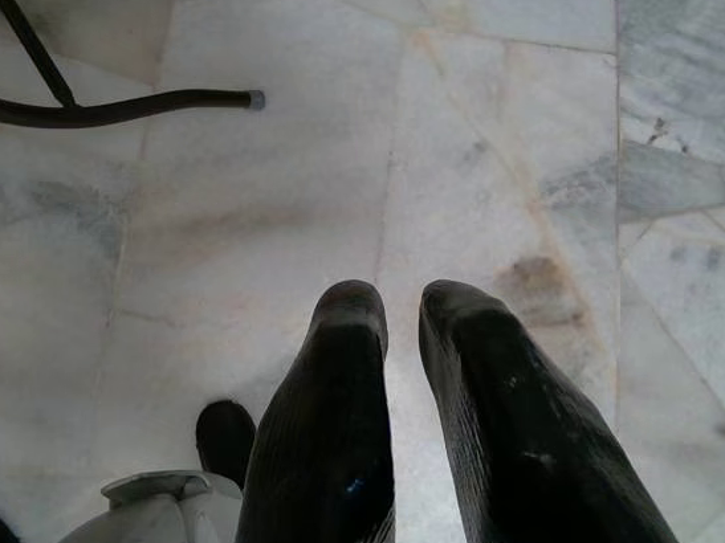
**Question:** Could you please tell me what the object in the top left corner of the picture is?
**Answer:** It looks like a dark, tubular furniture leg with a greyish cap on its end.

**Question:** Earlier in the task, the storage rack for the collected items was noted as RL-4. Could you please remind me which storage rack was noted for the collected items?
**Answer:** The storage rack noted for the collected items was RL-4.

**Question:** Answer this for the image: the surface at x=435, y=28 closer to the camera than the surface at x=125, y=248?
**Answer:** no

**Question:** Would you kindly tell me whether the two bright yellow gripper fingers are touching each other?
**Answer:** The two gripper fingers are actually black rather than bright yellow, and their tips are apart.

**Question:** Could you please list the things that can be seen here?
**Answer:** Marble-like floor, black gripper fingers, dark tubular leg, pale plastic-looking part, dark rounded object

